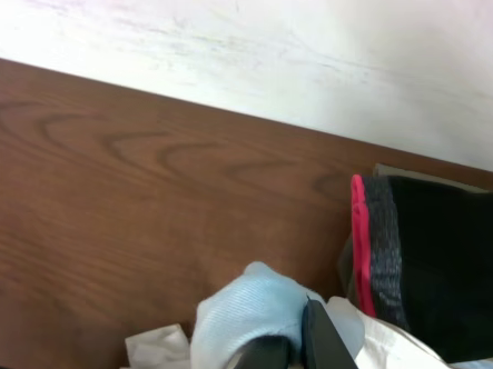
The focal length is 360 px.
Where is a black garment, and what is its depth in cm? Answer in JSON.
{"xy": [479, 302], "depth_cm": 41.4}
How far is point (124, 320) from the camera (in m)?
0.460
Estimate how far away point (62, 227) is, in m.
0.504
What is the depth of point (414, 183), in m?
0.468
